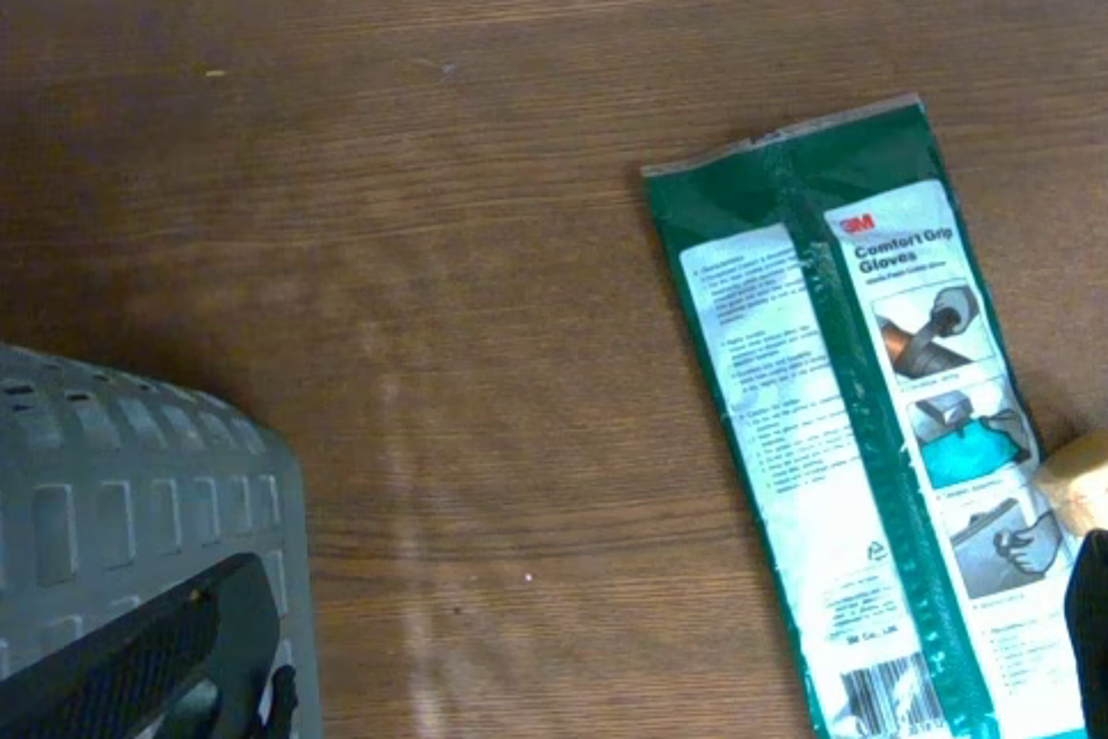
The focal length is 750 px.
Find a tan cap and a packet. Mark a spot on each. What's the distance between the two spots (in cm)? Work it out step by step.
Tan cap: pixel (1106, 478), depth ≈ 29.4 cm
Packet: pixel (826, 281), depth ≈ 34.2 cm
Gap across the image ≈ 13.0 cm
Depth gap = 34.2 - 29.4 = 4.8 cm
Total distance = √(gap across the image² + depth gap²) = √(13.0² + 4.8²) = 13.9 cm
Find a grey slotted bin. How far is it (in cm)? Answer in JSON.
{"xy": [104, 478], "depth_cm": 21.6}
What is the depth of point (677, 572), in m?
0.34
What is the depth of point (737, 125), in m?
0.37
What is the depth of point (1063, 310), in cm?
34.6
